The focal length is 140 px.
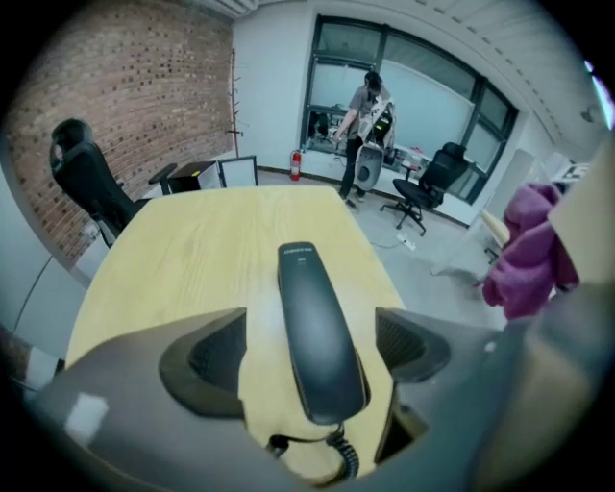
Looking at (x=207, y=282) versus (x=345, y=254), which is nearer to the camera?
(x=207, y=282)

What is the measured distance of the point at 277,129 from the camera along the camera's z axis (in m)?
1.793

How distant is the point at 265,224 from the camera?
290 mm

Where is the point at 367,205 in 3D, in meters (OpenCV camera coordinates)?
(0.785, -0.496, 1.877)

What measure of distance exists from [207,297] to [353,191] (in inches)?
86.90

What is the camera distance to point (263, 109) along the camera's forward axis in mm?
1604

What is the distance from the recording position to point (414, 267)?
120.5cm

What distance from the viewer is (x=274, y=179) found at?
212.0 centimetres

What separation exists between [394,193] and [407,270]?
1457 mm

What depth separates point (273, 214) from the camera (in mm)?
315

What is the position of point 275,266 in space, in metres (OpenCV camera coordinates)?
(-0.054, 0.039, 0.221)

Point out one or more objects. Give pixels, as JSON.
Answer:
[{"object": "handset", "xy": [317, 328]}, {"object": "person", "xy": [358, 102]}]

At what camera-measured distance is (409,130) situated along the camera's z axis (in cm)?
156.9

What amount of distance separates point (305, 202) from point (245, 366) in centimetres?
34.5

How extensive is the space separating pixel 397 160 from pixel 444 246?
1428 mm

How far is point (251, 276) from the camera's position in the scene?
20.5 centimetres

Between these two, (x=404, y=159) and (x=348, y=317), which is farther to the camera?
(x=404, y=159)

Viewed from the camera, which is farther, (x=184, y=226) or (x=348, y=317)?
(x=184, y=226)
